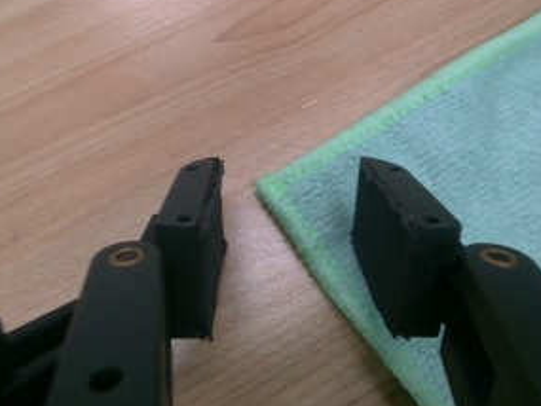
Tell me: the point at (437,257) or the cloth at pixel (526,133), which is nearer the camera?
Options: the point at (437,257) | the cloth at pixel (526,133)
the point at (437,257)
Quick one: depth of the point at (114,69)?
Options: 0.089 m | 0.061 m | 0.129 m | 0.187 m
0.129 m
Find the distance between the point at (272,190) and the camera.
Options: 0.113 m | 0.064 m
0.113 m
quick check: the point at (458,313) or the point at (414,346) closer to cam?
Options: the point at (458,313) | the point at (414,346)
the point at (458,313)
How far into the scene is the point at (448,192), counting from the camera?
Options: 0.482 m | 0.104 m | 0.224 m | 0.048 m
0.104 m
